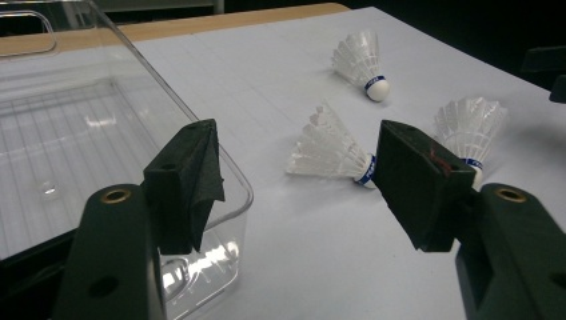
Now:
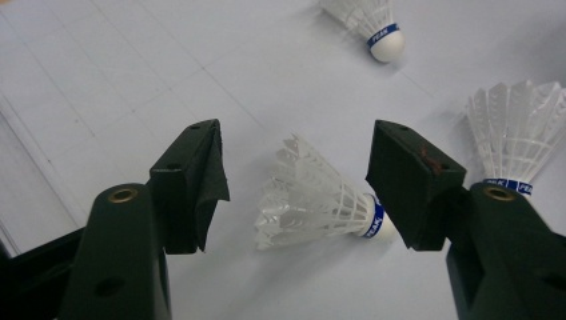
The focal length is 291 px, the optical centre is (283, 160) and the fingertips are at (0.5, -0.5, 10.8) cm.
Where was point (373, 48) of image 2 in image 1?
[368, 90]
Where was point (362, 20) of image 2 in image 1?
[361, 73]
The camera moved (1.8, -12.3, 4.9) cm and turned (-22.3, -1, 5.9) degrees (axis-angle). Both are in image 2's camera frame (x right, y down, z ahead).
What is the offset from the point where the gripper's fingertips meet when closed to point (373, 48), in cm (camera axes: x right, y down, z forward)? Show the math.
Same point in image 1: (368, 90)
Lens distortion: small
With the camera's turn undone = (368, 90) rotated by (22.3, 1, -5.9) degrees = (376, -62)
Parallax in y = -62 - 48 = -110 px
Pixels from centre = -62 - 160 = -222 px
Depth = (focal length · move down - pixels from centre · move ahead) / parallax = (291 · (-12.3) - (-222) · 4.9) / (-110) = (-3579.3 - (-1087.8)) / (-110) = -2491.5 / (-110) = 22.6 cm
Right of the camera = (x - centre x) · depth / focal length = (373 - 283) · 22.6 / 291 = 7.0 cm
Down from the camera = (y - centre y) · depth / focal length = (48 - 160) · 22.6 / 291 = -8.7 cm
Offset = (right, down, depth) - fingertips = (7.0, -8.7, 22.6) - (0.5, -0.5, 10.8) = (6.5, -8.2, 11.8) cm
Between the fingers? no
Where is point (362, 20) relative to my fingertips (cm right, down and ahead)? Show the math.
Same point in image 1: (361, 73)
Lens distortion: small
With the camera's turn undone = (361, 73) rotated by (22.3, 1, -5.9) degrees = (367, -87)
Parallax in y = -87 - 20 = -107 px
Pixels from centre = -87 - 160 = -247 px
Depth = (focal length · move down - pixels from centre · move ahead) / parallax = (291 · (-12.3) - (-247) · 4.9) / (-107) = (-3579.3 - (-1210.3)) / (-107) = -2369 / (-107) = 22.1 cm
Right of the camera = (x - centre x) · depth / focal length = (362 - 283) · 22.1 / 291 = 6.0 cm
Down from the camera = (y - centre y) · depth / focal length = (20 - 160) · 22.1 / 291 = -10.6 cm
Offset = (right, down, depth) - fingertips = (6.0, -10.6, 22.1) - (0.5, -0.5, 10.8) = (5.5, -10.1, 11.3) cm
Between the fingers? no
